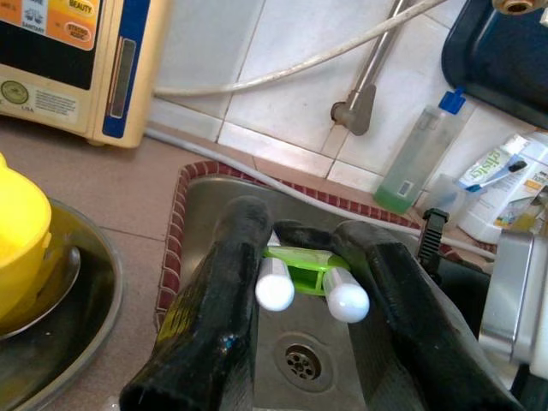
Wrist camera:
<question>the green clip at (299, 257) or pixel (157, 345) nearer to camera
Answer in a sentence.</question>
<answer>Comparing the green clip at (299, 257) and pixel (157, 345), the smaller distance from the camera belongs to pixel (157, 345).</answer>
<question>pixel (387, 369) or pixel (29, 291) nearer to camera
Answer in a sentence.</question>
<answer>Comparing pixel (387, 369) and pixel (29, 291), the smaller distance from the camera belongs to pixel (387, 369).</answer>
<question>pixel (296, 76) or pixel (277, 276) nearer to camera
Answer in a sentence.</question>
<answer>Comparing pixel (296, 76) and pixel (277, 276), the smaller distance from the camera belongs to pixel (277, 276).</answer>
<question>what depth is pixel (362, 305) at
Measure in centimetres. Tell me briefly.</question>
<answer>In camera coordinates, pixel (362, 305) has a depth of 7 cm.</answer>
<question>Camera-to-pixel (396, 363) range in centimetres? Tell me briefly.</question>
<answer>The camera is separated from pixel (396, 363) by 6 cm.</answer>
